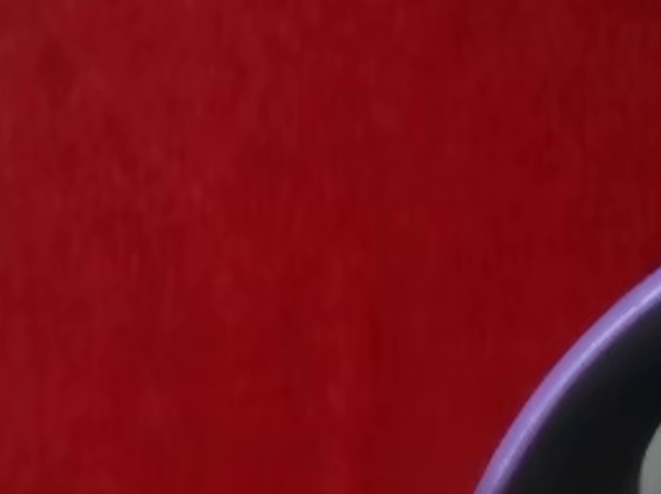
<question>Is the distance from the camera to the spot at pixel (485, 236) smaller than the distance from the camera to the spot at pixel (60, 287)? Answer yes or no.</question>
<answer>yes</answer>
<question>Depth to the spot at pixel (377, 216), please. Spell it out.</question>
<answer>twenty-six centimetres</answer>
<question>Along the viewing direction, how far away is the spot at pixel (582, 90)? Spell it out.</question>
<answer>twenty-four centimetres</answer>
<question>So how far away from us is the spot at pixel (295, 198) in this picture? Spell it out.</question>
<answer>twenty-seven centimetres</answer>
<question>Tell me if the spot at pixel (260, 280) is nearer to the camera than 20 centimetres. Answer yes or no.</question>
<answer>no</answer>
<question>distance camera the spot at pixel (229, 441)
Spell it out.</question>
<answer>twenty-seven centimetres</answer>
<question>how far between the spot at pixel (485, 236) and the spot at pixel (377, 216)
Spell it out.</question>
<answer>two centimetres</answer>
